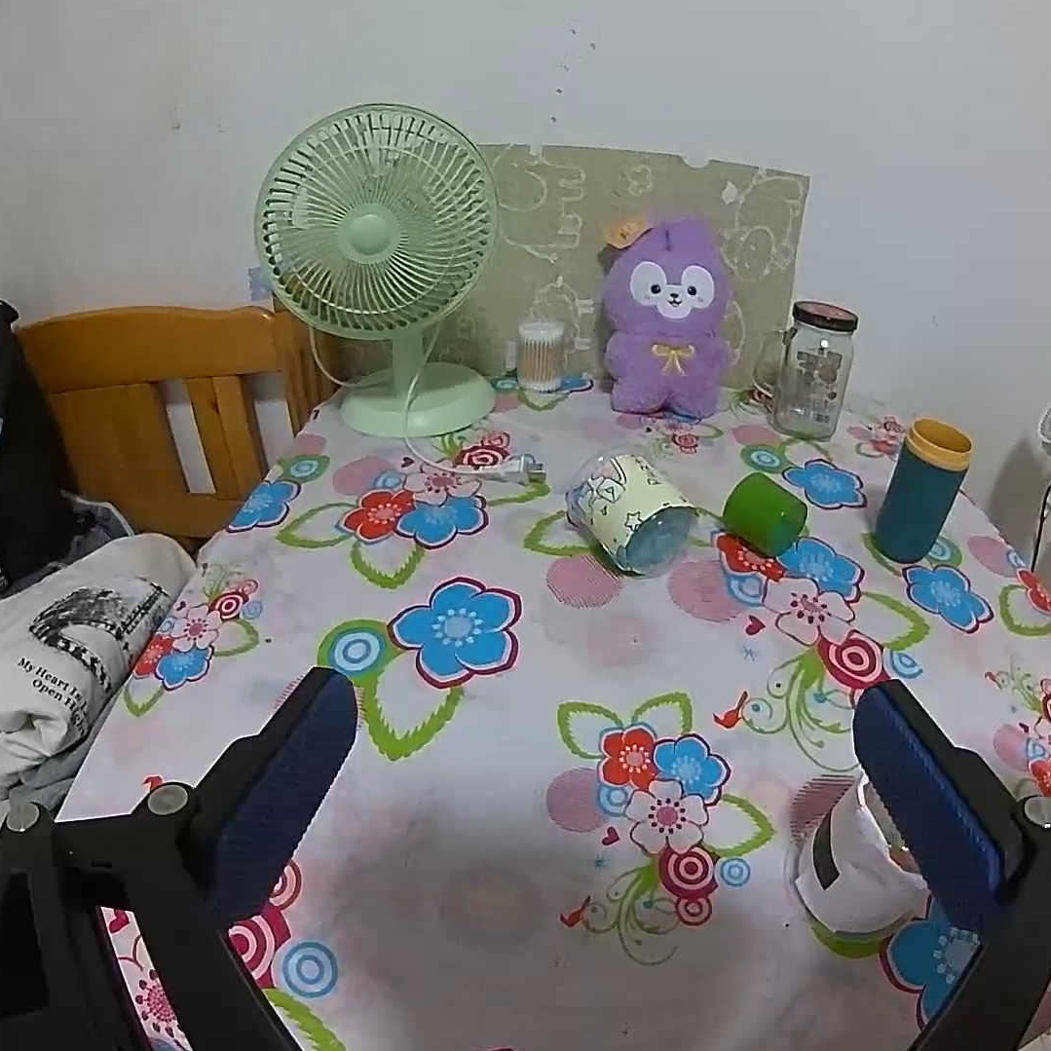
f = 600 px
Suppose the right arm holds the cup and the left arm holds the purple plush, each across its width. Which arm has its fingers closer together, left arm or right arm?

right arm

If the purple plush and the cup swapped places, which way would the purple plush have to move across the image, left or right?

right

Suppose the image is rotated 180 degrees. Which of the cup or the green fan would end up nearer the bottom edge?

the green fan

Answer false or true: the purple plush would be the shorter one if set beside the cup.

false

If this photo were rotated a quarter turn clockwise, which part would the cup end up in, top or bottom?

bottom

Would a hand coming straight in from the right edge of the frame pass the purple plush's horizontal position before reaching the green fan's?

yes

